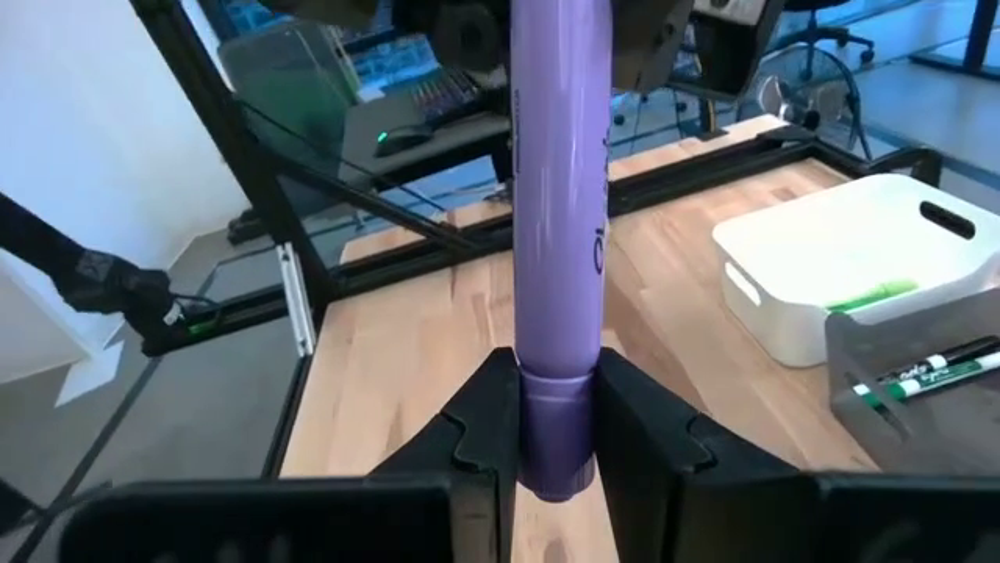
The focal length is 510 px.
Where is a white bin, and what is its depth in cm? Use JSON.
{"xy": [855, 236], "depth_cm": 52.0}
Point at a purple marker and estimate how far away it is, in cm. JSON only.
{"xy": [560, 30], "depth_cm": 8.1}
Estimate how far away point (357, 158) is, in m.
1.039
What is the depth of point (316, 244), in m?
0.706
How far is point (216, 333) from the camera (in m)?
0.748
